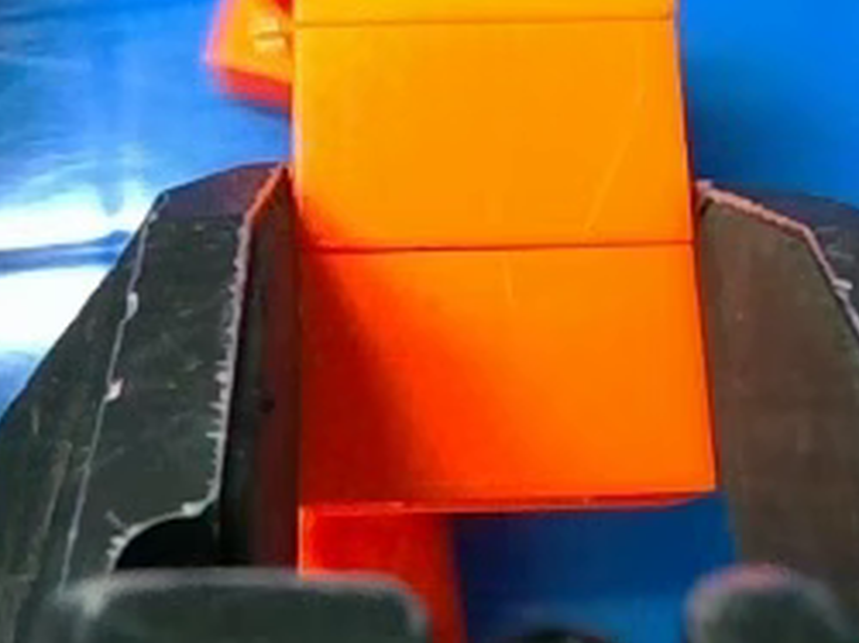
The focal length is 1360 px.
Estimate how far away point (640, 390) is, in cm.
10.3
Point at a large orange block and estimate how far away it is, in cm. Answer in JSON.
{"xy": [499, 376], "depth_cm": 10.2}
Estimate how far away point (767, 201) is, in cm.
9.7
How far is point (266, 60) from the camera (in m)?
0.12
